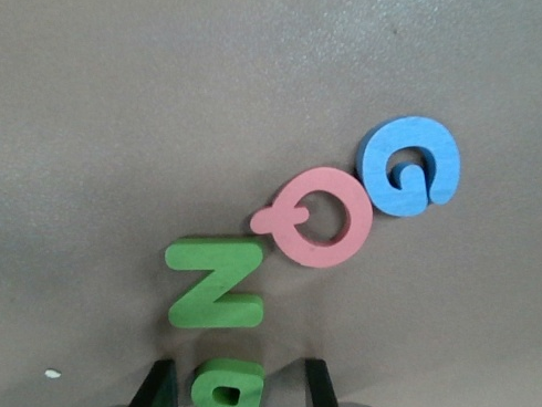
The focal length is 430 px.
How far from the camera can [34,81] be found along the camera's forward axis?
0.443 ft

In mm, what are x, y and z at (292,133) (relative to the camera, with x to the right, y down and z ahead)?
(7, -23, 141)

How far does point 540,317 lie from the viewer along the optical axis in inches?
6.15

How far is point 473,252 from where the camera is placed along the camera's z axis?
5.93 inches

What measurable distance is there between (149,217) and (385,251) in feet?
0.269

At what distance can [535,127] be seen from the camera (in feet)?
0.472

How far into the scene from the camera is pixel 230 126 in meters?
0.140

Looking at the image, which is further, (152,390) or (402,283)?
(402,283)

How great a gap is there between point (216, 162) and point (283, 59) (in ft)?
0.128

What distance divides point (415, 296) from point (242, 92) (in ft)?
0.306

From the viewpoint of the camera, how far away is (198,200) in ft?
0.471

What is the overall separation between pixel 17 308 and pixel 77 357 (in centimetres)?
2.8

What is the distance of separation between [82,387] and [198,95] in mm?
114

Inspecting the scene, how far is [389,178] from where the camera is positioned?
0.470ft

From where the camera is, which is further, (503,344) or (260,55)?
(503,344)

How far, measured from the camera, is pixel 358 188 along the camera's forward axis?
137 millimetres

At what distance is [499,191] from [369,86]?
2.28 inches

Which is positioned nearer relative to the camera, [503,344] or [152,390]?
[152,390]

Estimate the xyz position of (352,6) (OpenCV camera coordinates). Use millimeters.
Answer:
(25, -61, 135)

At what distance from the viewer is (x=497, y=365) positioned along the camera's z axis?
6.26 inches

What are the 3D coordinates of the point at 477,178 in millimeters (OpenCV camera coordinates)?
(70, -8, 146)
